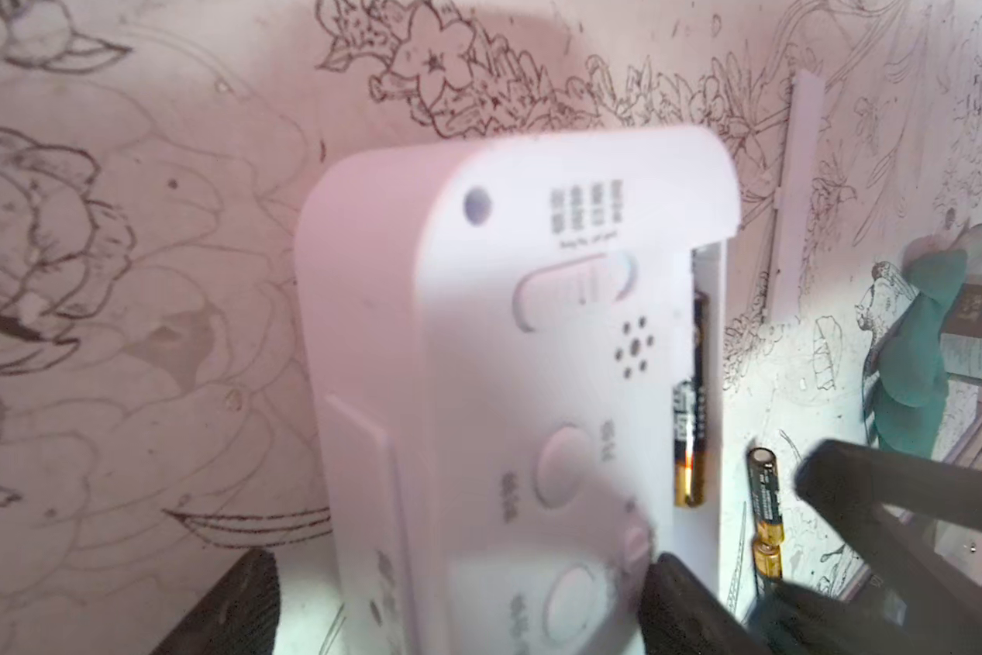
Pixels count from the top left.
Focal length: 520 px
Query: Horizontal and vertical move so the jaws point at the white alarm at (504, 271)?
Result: Right 5 mm, up 59 mm.
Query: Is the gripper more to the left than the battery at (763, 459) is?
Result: Yep.
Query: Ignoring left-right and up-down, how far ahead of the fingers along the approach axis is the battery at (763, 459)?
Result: 102 mm.
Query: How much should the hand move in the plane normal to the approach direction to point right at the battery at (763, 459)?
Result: Right 127 mm, down 70 mm.
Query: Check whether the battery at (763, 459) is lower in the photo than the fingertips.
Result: Nope.
